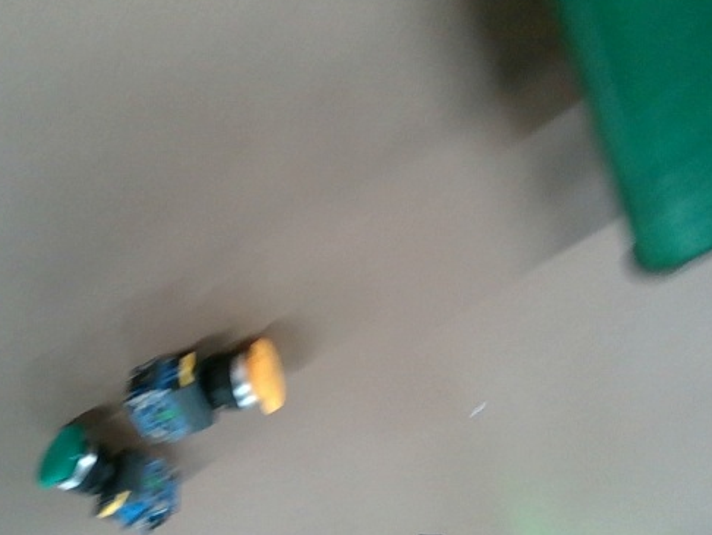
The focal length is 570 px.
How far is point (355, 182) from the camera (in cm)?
26.5
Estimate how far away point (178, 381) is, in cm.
29.3
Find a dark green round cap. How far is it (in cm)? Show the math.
Position in the image: (57, 465)
Edge pixels: (45, 487), (80, 426)
Apparent size = √((80 − 45)² + (487 − 426)²) = 70 px
Actual size ≈ 3.8 cm
Distance = focal length × actual size / apparent size = 570 × 3.8 / 70 = 30.9 cm
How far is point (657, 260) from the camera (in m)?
0.228
